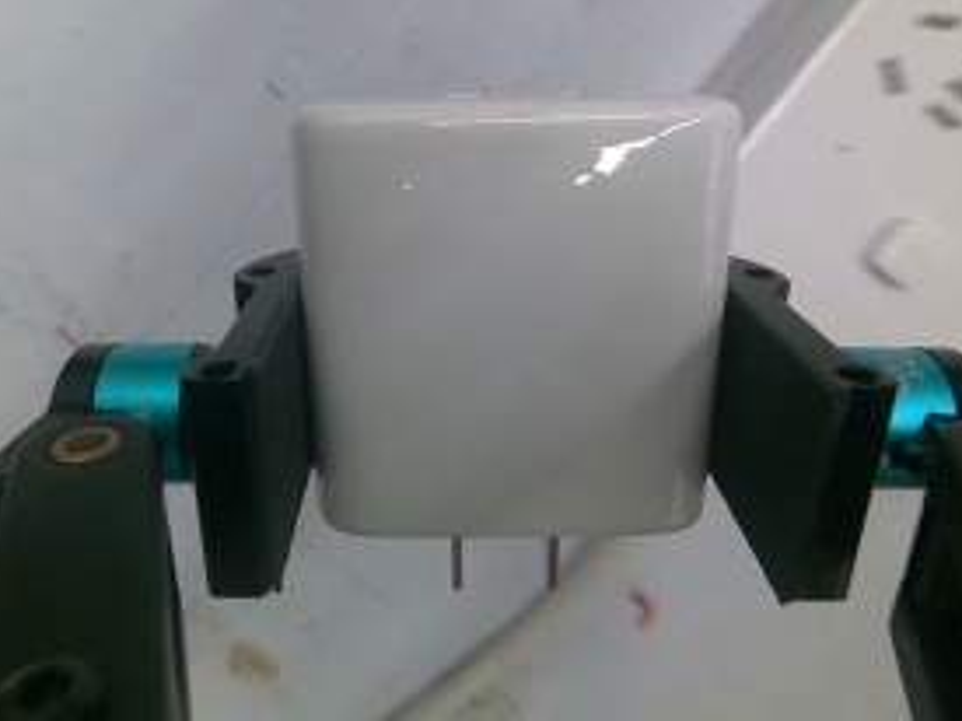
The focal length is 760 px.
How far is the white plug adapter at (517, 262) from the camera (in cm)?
9.2
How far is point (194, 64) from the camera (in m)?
0.190
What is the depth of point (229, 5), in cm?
18.7
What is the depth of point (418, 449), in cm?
9.2
